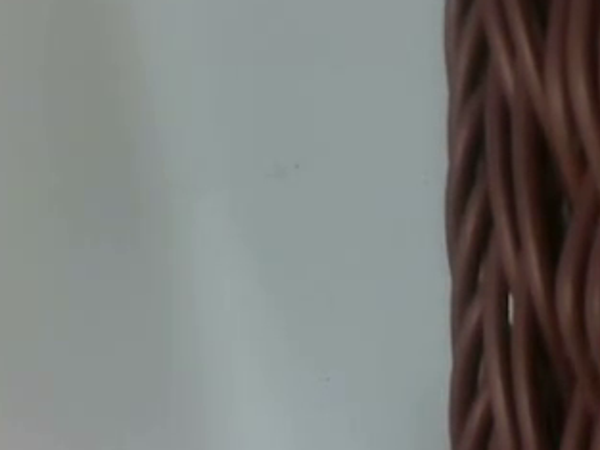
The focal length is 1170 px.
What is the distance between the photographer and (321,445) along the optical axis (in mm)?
435

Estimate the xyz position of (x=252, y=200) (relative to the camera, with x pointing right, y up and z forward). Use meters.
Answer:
(-0.018, 0.009, 0.438)

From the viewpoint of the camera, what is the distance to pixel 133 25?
42.6cm

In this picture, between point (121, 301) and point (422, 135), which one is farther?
point (422, 135)

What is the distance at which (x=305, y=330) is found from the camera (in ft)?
1.443

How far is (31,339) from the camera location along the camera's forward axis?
0.388 meters

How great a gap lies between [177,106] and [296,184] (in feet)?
0.180

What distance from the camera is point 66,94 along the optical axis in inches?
16.09

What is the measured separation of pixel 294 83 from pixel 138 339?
119mm

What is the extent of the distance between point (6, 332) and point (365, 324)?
0.460ft

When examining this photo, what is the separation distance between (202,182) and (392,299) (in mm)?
90

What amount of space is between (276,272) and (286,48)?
87 mm

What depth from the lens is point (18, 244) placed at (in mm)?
391

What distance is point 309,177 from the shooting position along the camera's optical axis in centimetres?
45.2

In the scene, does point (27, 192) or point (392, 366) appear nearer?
point (27, 192)

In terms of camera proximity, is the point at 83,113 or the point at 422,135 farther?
the point at 422,135

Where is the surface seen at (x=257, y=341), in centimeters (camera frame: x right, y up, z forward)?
(-1.5, -4.3, 42.9)

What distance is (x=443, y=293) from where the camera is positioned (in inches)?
18.60

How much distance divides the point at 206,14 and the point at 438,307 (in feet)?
0.478

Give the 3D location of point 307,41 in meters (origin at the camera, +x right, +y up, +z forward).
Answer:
(0.003, 0.071, 0.461)

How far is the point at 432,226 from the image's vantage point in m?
0.476
